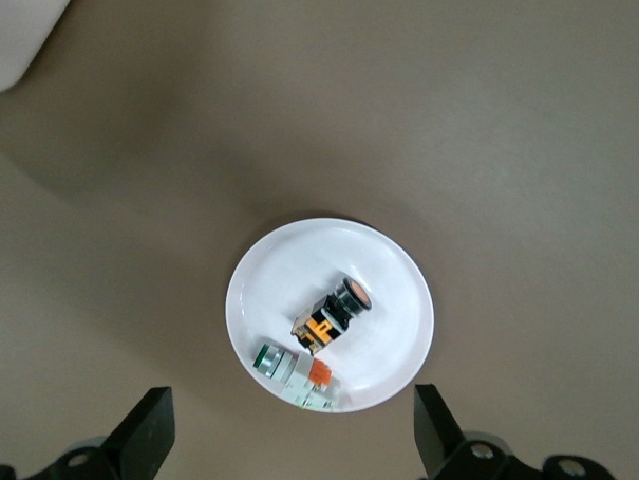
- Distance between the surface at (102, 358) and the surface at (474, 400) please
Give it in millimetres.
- Around 374 mm.
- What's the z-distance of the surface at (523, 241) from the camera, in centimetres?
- 33.7 cm.
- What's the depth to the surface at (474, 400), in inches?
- Roughly 14.8 in.
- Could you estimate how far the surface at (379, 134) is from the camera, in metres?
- Depth: 0.334 m.
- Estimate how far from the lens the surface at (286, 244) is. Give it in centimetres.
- Around 35.6 cm.
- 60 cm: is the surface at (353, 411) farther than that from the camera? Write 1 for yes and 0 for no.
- 0
